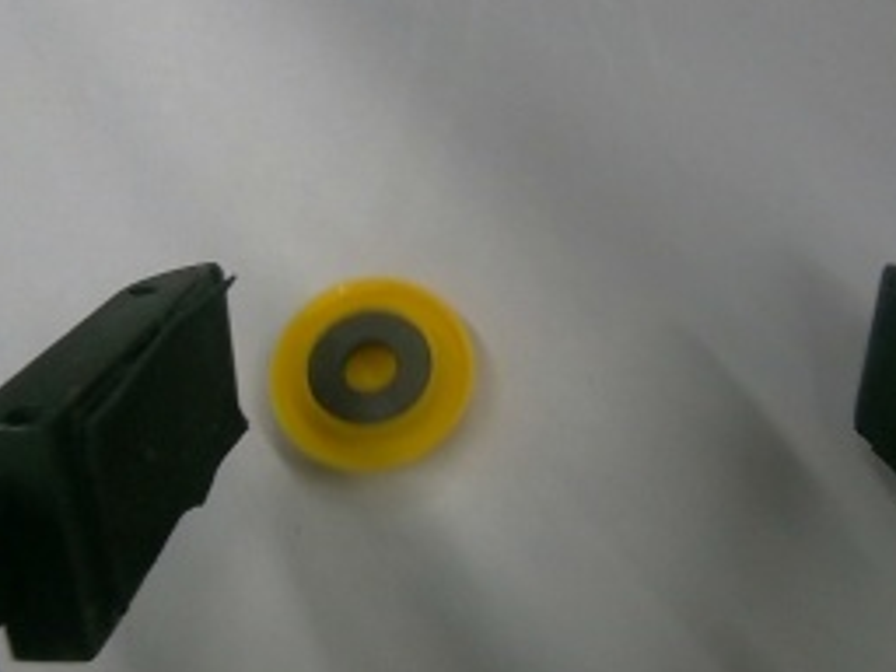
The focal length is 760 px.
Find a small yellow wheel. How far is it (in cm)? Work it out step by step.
Location: (369, 365)
Edges: (271, 376), (470, 376)
Apparent size = 470 − 271 = 199 px
Real size ≈ 3.0 cm
Depth = focal length × real size ÷ apparent size = 760 × 3.0 ÷ 199 = 11.5 cm
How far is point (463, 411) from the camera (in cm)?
11.2
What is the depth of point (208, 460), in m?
0.09
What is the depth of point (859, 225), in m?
0.12
